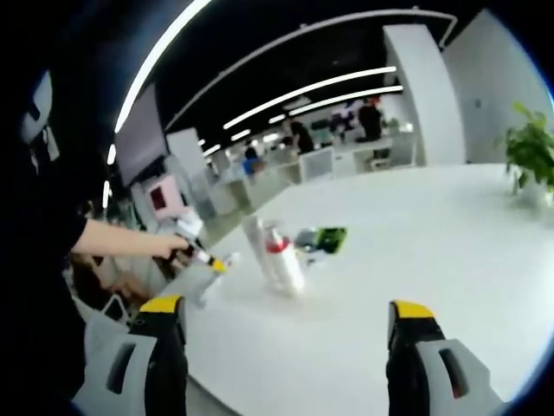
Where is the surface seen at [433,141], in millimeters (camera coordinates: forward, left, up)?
(1833, -2053, 1068)

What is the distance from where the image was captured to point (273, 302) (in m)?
0.364

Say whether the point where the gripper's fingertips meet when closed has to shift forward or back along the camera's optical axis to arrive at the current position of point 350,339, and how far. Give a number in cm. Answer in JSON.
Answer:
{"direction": "forward", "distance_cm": 10.4}

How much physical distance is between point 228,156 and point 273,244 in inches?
205.22

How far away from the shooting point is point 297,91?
394.3cm

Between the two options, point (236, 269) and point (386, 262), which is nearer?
point (386, 262)

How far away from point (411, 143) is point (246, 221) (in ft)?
6.684

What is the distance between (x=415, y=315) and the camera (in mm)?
68

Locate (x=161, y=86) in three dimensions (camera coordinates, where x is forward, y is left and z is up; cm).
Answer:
(198.8, 218.7, 226.6)

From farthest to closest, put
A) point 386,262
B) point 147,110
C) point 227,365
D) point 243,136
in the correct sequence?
point 243,136 > point 147,110 > point 386,262 > point 227,365

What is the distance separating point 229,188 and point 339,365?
388.5cm

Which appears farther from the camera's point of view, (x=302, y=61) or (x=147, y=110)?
(x=302, y=61)

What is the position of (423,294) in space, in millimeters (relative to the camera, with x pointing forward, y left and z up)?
(243, -244, -138)

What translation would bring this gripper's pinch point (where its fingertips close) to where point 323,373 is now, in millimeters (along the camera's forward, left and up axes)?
(64, -40, -169)

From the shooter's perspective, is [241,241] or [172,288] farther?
[241,241]

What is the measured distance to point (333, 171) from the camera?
81.49 inches

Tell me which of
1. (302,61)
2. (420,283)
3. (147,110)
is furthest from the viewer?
(302,61)

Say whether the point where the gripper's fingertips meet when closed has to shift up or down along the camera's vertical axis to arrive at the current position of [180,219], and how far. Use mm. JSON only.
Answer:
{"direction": "up", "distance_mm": 49}

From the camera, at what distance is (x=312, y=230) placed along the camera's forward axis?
23.43 inches

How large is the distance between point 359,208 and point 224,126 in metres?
5.531

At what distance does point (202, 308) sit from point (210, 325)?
0.260 feet

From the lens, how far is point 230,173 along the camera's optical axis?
11.059 feet

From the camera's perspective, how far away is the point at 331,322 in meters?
0.275

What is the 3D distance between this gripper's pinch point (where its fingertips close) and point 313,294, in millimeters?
251

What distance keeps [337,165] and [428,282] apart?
7.349 ft

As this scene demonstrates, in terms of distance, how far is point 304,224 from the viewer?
0.674m

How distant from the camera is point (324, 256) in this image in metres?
0.459
